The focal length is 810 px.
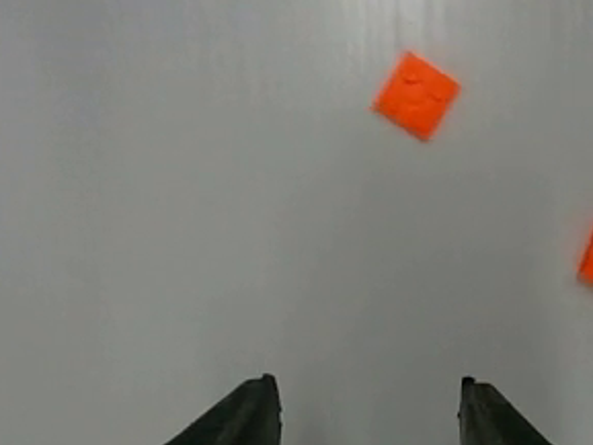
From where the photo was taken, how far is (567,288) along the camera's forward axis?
199 mm

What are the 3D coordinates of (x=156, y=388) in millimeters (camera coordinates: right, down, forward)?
(-37, 45, 219)

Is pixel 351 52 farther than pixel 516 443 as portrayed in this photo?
Yes

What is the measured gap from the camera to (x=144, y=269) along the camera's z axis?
0.216 m

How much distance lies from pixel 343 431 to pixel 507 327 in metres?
0.052

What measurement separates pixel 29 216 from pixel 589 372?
0.151m

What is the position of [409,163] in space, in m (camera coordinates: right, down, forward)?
(0.029, -0.015, 0.203)

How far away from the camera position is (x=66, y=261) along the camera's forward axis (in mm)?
219

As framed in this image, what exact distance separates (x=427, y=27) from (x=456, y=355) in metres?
0.083

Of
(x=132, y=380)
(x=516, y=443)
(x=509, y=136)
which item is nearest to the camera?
(x=516, y=443)

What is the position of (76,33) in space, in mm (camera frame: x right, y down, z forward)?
(-53, -46, 212)

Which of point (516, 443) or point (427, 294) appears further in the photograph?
point (427, 294)

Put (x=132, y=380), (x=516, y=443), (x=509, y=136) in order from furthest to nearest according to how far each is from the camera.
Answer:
(x=132, y=380) > (x=509, y=136) > (x=516, y=443)

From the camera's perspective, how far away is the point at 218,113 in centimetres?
20.9

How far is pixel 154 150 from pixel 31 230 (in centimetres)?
3.9

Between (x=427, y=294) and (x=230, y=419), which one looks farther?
(x=427, y=294)

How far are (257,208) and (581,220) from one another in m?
0.082

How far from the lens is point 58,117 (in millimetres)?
215

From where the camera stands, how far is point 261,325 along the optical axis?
21.3 cm

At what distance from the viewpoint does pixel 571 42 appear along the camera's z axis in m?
0.194

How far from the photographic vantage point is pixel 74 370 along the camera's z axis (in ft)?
0.727

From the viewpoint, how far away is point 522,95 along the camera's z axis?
0.645 ft
